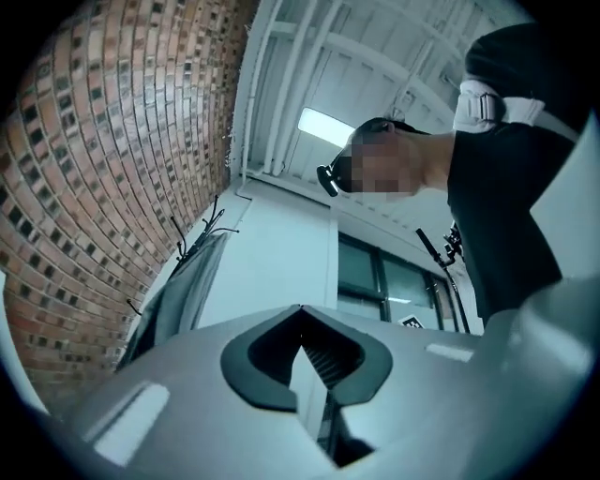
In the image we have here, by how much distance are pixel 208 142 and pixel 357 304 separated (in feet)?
7.36

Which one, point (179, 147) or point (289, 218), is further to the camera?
point (289, 218)

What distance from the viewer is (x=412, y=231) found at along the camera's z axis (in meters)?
2.15

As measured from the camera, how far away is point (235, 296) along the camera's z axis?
3.113 feet

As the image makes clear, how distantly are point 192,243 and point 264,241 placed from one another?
0.64m

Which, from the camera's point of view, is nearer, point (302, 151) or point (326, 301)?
point (326, 301)

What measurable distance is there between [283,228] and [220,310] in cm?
95.7

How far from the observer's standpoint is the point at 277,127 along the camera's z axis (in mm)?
1171

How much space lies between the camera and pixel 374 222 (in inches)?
76.39

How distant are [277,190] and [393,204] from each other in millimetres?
1718

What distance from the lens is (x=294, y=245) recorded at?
1.40m

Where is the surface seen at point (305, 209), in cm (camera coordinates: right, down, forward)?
(8.5, -35.4, 177.3)

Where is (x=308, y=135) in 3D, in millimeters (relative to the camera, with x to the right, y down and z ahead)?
(120, -1176, 1423)

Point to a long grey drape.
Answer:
(179, 294)

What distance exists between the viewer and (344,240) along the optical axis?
6.970ft

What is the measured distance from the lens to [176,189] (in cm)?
75.7

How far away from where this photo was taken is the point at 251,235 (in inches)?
50.88

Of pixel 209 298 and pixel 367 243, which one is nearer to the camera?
pixel 209 298
